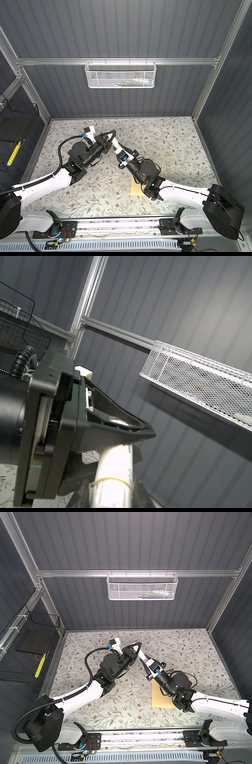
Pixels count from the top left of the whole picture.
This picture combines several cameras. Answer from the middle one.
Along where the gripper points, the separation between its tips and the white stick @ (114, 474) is 0.2 inches.
